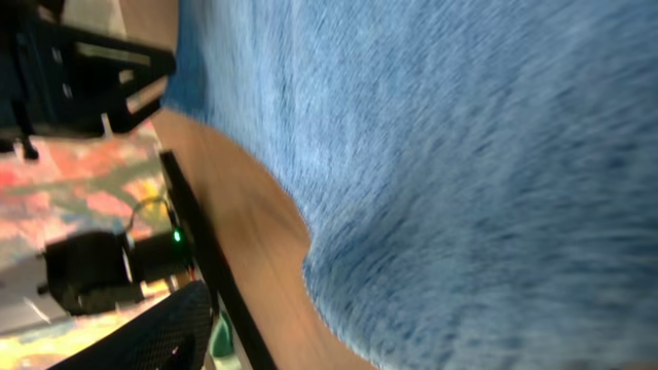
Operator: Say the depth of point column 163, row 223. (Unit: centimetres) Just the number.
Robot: 49.4
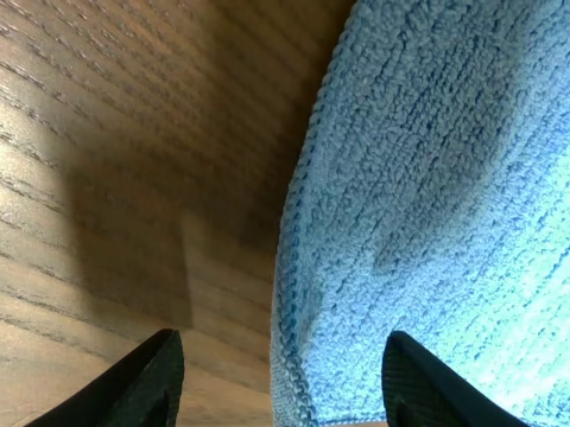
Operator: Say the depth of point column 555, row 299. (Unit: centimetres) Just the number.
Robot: 15.2
